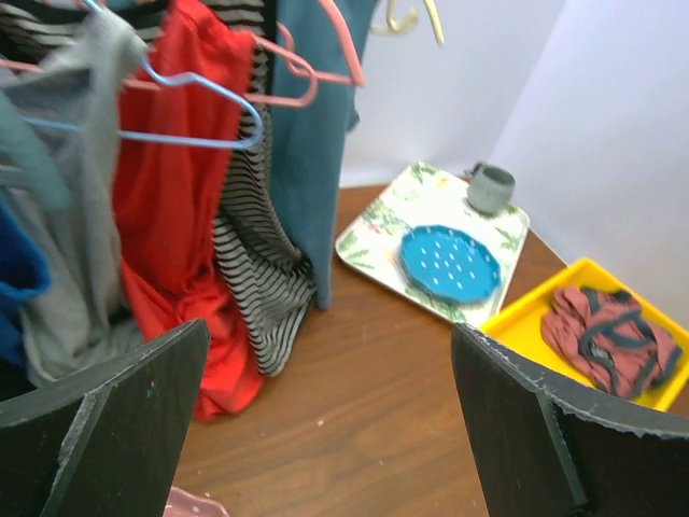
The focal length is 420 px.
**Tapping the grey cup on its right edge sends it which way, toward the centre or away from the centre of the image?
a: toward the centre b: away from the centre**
a

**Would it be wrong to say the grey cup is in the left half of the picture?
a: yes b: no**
a

